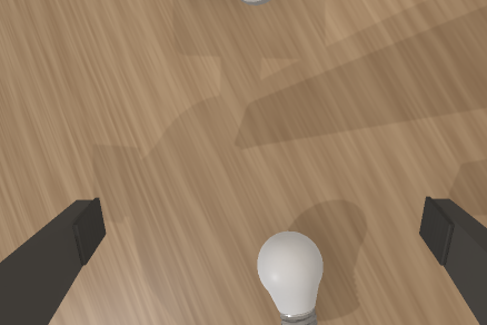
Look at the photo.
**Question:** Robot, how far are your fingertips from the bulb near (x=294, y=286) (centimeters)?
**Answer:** 2.3

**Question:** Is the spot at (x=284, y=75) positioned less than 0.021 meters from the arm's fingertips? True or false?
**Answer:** False

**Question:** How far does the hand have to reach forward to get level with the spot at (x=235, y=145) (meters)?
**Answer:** 0.034

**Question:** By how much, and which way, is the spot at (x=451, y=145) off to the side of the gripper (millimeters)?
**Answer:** 60 right

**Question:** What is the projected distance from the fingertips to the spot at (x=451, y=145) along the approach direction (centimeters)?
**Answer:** 1.4

